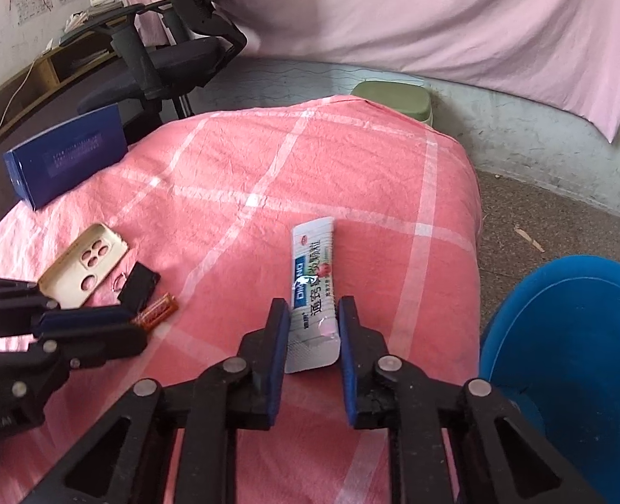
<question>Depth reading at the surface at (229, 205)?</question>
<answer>The camera is 18.5 centimetres from the surface at (229, 205).</answer>
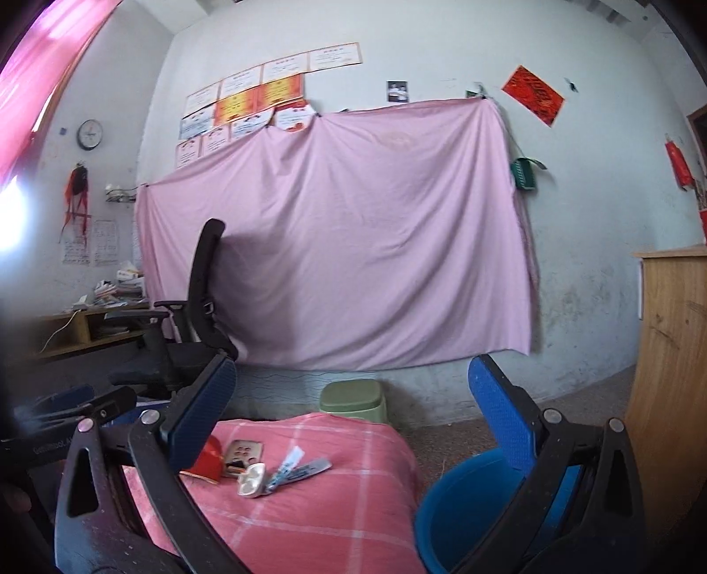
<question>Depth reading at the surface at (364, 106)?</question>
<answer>The camera is 106.1 centimetres from the surface at (364, 106).</answer>
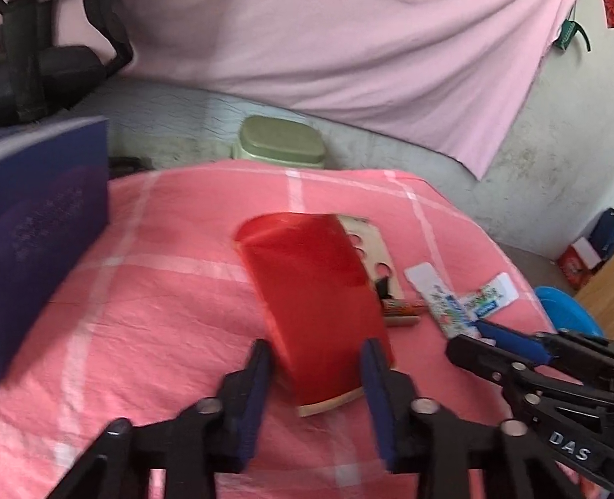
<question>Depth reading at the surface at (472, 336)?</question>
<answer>The camera is 16.0 centimetres from the surface at (472, 336).</answer>
